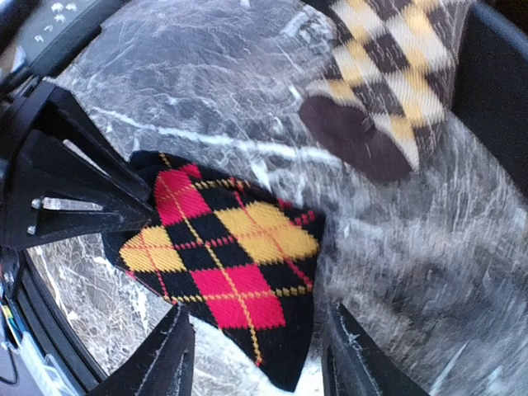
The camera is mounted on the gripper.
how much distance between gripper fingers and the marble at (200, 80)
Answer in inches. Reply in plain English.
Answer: The distance from the fingertips to the marble at (200, 80) is 7.0 in.
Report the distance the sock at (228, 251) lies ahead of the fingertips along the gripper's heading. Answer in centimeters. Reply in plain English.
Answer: In the pointing direction, the distance still to close between the jaws and the sock at (228, 251) is 6.0 cm.
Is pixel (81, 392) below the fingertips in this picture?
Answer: Yes.
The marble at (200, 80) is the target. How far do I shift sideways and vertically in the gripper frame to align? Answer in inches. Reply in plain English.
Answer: To center the marble at (200, 80) on the tool axis, the gripper moves 1.7 in to the left and 3.2 in up.
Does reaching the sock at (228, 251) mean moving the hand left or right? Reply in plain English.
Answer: The side of the gripper that the sock at (228, 251) is on is the left.
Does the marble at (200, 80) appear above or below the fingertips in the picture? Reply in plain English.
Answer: The marble at (200, 80) appears above the fingertips in the picture.
